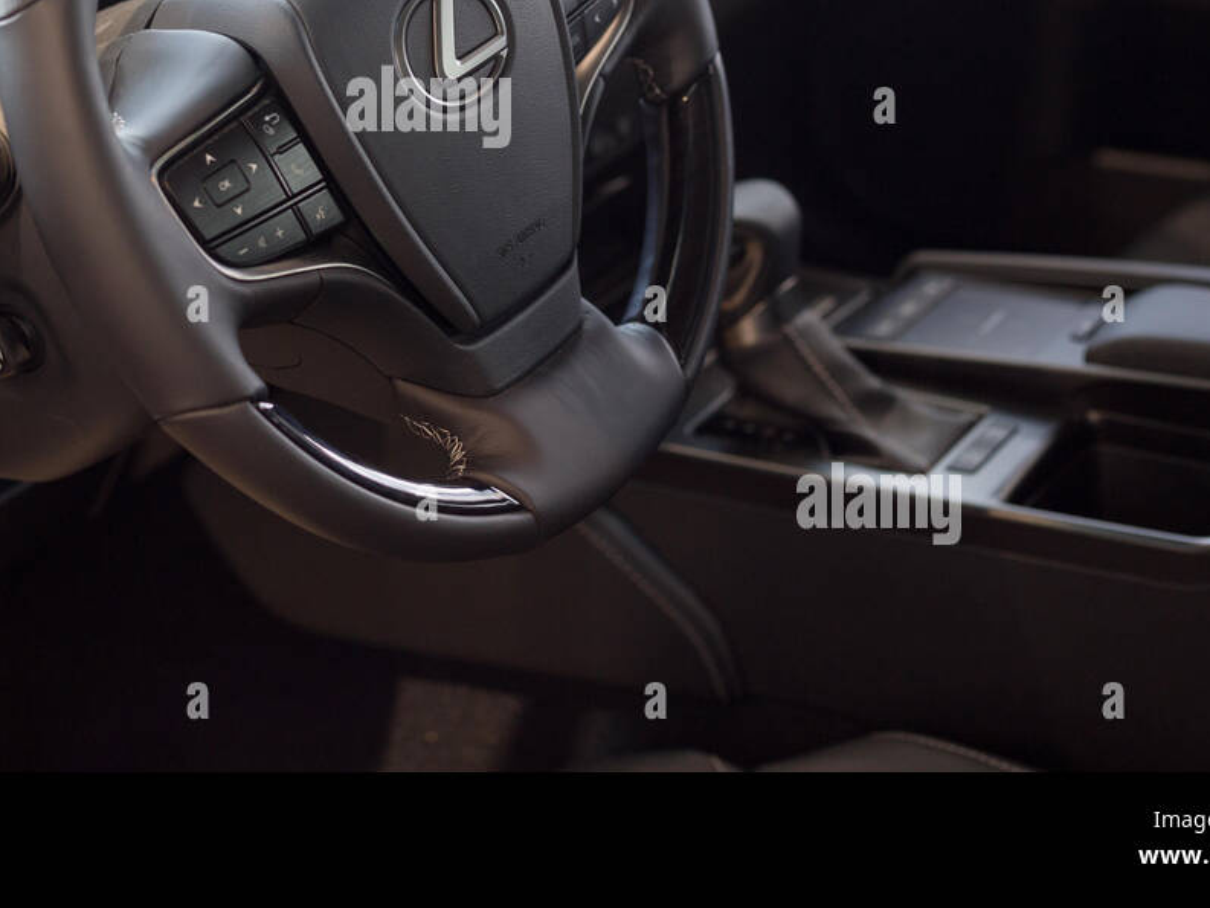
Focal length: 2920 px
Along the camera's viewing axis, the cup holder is 1.5 metres out.
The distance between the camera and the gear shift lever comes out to 1.4 metres.
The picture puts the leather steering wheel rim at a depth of 1.0 metres.
